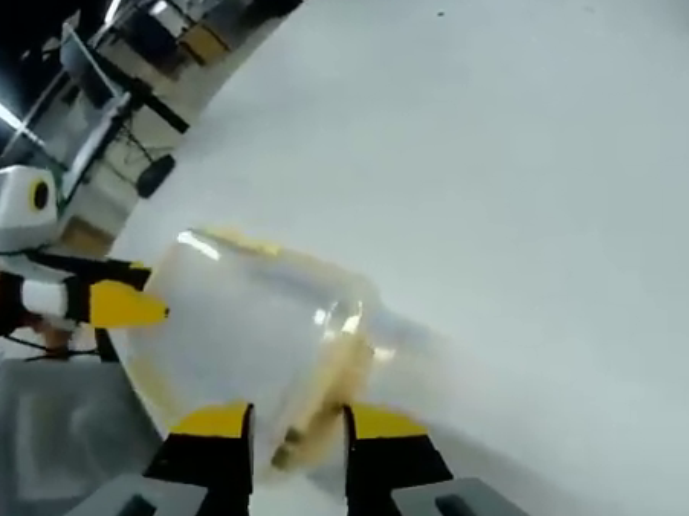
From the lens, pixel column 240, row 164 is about 385 millimetres away.
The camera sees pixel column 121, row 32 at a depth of 3313 millimetres.
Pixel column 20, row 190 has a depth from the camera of 137 millimetres.
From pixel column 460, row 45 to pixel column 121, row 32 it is 5817 millimetres.
